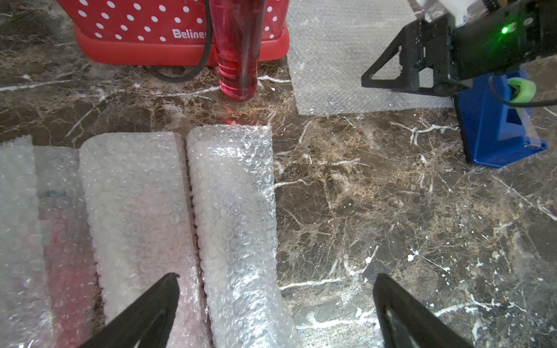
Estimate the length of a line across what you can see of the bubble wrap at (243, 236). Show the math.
Physical size ≈ 7.7 cm
Opposite edges: (197, 243), (276, 232)
Size in pixels = √((276 − 197)² + (243 − 232)²) = 80 px
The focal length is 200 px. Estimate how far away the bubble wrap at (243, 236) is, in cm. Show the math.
Distance = focal length × physical size / size in pixels = 200 × 7.7 / 80 = 19.2 cm
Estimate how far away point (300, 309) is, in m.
0.23
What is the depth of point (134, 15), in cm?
21.2
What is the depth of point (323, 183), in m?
0.27
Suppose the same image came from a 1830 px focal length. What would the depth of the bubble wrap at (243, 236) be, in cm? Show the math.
Distance = focal length × physical size / size in pixels = 1830 × 7.7 / 80 = 176.1 cm
